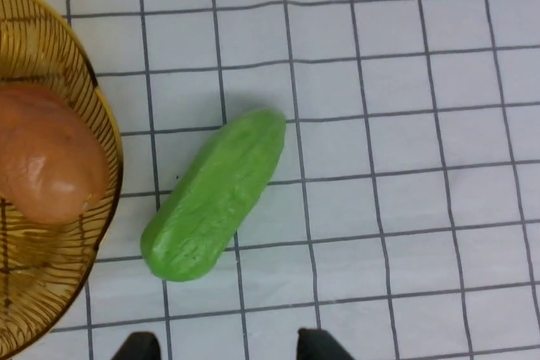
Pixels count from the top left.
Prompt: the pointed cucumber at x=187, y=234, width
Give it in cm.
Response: Around 4.4 cm.

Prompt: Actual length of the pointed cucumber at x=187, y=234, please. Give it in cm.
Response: Around 12.3 cm.

